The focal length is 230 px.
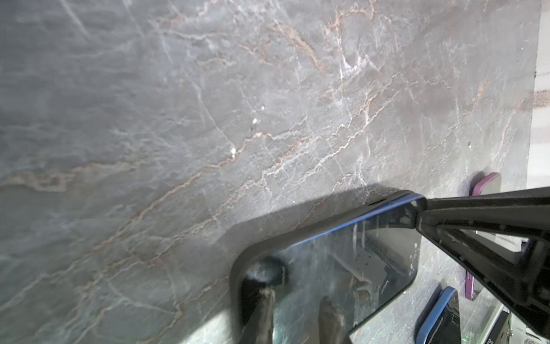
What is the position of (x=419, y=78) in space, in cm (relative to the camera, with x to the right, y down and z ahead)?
(11.0, -6.6, 16.3)

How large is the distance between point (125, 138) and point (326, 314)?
0.289 feet

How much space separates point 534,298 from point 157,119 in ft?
0.637

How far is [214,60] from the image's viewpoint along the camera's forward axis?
0.295 feet

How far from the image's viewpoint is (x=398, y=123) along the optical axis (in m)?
0.155

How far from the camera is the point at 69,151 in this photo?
72 millimetres

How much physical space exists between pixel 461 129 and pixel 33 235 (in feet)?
0.975

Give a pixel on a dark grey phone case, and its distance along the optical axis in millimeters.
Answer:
(235,274), 97 millimeters

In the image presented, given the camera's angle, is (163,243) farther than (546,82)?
No

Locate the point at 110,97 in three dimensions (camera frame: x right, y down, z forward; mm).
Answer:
(-51, -22, 76)

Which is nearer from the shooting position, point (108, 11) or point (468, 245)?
point (108, 11)

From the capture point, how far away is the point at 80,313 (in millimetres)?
77

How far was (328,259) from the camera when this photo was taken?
11.7cm

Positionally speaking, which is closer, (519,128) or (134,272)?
(134,272)

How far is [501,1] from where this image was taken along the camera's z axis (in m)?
0.235

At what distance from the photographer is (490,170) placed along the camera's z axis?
270mm

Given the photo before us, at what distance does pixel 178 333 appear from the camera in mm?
92

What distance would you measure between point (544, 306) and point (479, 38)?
23.1cm
